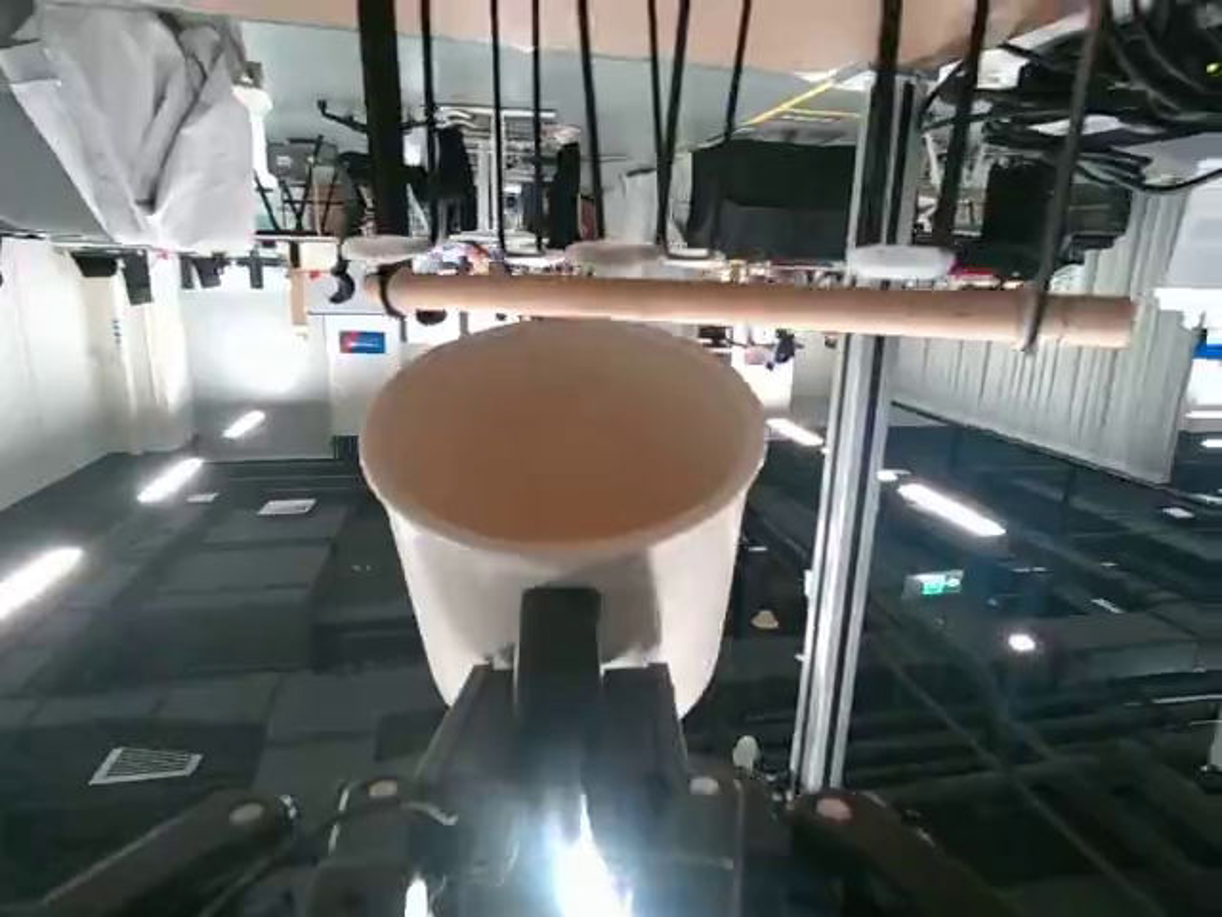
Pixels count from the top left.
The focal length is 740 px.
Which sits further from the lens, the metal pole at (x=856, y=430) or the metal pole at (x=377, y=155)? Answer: That would be the metal pole at (x=856, y=430).
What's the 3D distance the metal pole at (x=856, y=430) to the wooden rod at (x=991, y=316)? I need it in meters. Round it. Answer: My estimate is 0.48m.
